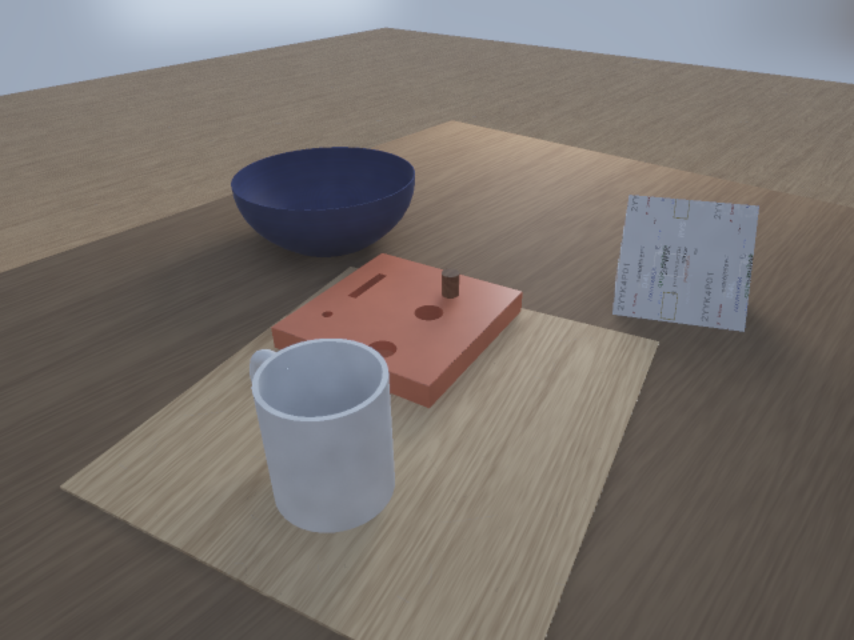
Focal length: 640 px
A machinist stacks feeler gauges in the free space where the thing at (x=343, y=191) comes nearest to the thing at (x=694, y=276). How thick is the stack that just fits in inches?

7.7 inches.

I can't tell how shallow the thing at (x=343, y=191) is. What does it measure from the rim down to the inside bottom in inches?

2.3 inches.

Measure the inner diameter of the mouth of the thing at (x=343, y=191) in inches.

6.8 inches.

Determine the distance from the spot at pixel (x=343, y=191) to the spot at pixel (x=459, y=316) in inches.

11.1 inches.

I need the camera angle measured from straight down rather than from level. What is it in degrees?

58°.

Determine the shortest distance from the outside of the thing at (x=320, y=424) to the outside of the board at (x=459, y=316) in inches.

2.0 inches.

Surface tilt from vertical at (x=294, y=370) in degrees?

0°.

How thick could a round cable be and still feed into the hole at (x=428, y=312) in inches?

0.9 inches.

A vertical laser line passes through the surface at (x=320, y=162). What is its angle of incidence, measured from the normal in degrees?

79°.

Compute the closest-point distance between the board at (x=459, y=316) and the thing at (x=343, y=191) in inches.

0.8 inches.

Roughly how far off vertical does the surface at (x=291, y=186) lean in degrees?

31°.

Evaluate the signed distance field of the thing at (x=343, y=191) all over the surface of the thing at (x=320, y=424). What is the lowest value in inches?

7.8 inches.

